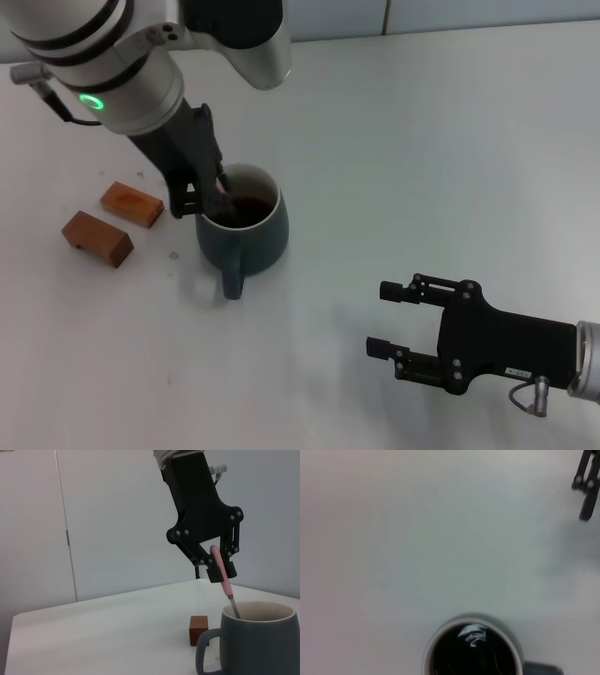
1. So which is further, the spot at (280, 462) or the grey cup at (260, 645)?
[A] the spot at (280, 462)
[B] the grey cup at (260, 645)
A
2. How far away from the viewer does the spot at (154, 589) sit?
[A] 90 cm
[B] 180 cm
A
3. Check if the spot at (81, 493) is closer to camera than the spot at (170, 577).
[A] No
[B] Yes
B
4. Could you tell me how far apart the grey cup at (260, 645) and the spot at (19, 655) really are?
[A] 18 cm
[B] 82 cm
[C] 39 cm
C
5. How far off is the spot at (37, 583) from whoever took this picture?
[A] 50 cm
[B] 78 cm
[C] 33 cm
B
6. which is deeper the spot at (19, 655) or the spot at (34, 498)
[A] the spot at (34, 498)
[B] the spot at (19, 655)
A
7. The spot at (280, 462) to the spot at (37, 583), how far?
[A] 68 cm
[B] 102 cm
A
